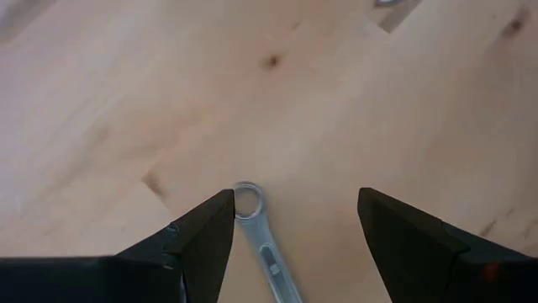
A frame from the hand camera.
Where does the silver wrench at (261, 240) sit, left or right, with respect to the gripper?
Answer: left
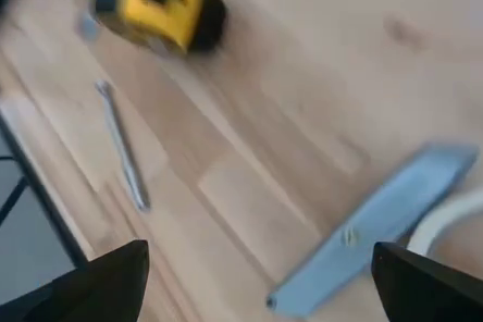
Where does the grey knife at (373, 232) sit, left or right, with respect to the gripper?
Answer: right
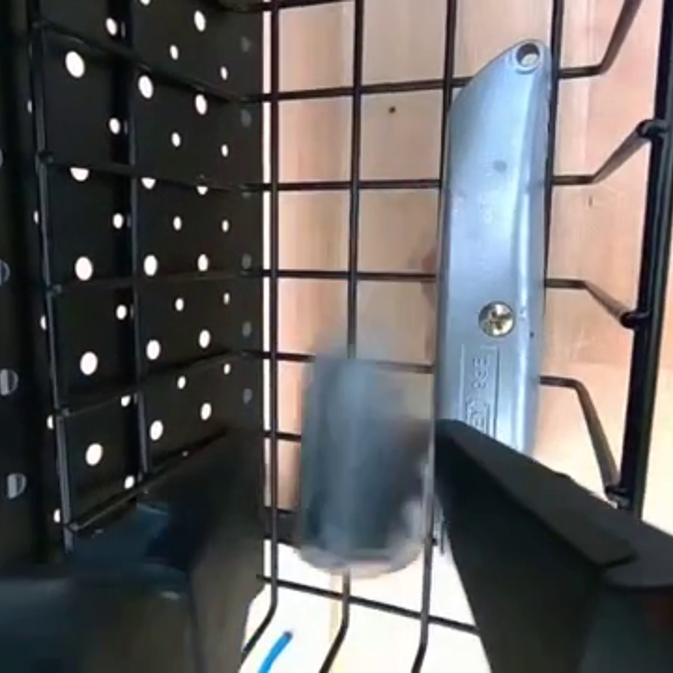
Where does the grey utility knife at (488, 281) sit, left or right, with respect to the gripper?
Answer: right
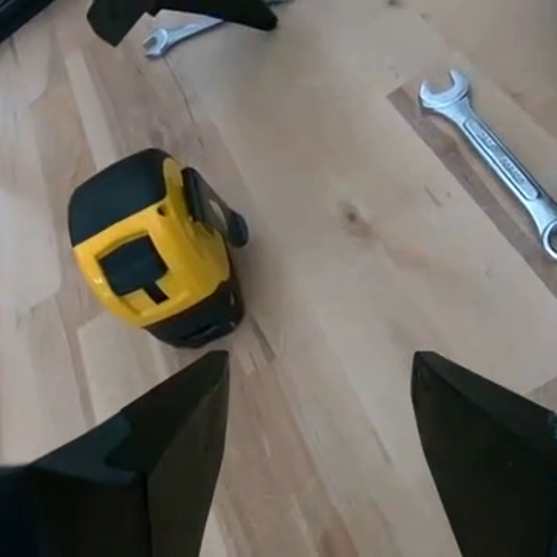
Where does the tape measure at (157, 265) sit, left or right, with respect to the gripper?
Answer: left
